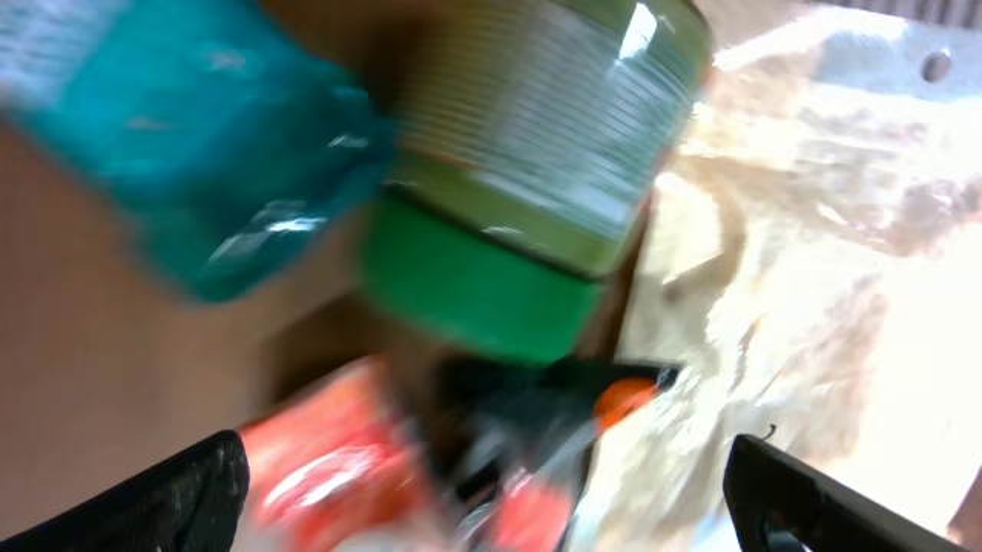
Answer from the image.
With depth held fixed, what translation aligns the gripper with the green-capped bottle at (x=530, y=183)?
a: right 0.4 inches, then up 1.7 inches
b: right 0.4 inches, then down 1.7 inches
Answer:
a
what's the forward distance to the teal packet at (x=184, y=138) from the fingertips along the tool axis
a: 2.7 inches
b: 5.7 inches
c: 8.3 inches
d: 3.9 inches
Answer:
a
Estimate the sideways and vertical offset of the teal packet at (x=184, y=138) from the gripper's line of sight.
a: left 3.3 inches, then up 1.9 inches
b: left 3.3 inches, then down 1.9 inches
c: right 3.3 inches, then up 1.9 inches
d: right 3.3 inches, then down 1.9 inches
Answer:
a
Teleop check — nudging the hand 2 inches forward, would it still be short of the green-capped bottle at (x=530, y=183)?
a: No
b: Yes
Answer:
a
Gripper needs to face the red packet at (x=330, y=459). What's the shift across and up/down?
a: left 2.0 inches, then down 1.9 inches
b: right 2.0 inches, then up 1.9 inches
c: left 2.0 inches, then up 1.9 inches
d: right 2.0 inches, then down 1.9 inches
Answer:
a
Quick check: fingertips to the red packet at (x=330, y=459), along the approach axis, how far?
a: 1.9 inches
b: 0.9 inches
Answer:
a
